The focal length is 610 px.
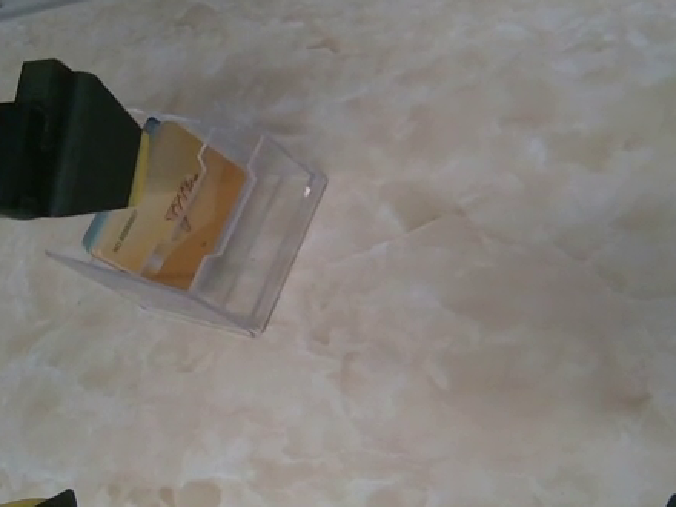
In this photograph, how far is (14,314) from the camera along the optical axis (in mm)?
437

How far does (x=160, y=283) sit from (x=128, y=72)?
0.267 metres

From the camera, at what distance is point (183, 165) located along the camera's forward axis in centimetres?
34.7

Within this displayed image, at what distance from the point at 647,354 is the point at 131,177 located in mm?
235

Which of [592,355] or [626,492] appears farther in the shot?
[592,355]

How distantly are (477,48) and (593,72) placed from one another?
74 mm

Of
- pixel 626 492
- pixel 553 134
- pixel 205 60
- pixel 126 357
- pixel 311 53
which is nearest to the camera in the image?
pixel 626 492

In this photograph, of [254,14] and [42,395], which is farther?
[254,14]

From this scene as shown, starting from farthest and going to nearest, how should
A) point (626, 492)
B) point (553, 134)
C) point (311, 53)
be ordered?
point (311, 53)
point (553, 134)
point (626, 492)

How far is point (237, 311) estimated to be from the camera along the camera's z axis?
0.351 metres

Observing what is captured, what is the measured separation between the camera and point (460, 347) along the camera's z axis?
28.3 cm

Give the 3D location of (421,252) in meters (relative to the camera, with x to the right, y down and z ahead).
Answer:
(0.044, 0.000, 0.318)

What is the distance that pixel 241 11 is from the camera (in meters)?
0.497

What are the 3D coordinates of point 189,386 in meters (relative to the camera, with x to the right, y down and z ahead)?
(-0.084, 0.075, 0.340)

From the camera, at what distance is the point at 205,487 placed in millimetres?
304

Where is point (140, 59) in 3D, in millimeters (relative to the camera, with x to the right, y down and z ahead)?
(-166, -163, 529)

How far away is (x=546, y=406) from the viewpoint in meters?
0.253

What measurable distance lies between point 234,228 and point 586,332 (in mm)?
212

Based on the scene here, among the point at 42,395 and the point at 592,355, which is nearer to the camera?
the point at 592,355

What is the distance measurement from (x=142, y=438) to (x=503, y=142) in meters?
0.259

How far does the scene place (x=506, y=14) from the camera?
14.73 inches

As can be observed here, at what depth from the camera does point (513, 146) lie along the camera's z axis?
325 mm

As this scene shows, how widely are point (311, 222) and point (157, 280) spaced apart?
0.093 m
